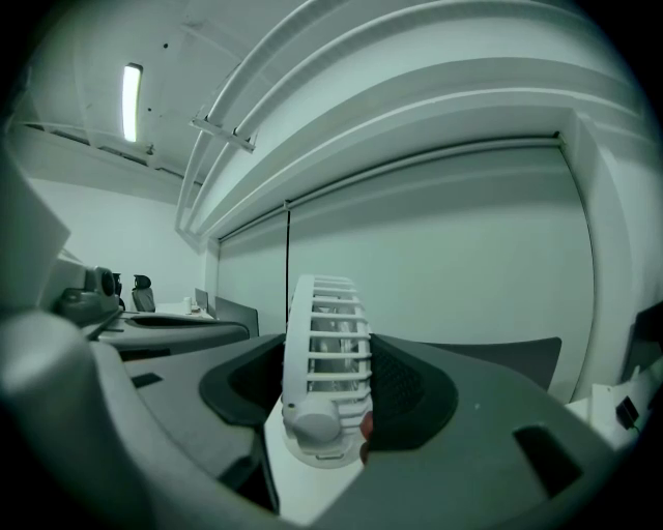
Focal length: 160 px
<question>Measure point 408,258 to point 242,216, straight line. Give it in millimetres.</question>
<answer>1543 millimetres.</answer>
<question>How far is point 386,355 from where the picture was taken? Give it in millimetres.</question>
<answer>71 millimetres.</answer>
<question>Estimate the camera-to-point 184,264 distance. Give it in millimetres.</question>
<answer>2215 millimetres.</answer>
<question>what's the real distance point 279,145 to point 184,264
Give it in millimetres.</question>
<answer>2790 millimetres.</answer>
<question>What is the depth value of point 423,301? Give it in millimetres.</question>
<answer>594 millimetres.</answer>
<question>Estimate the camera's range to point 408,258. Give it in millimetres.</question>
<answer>651 millimetres.</answer>
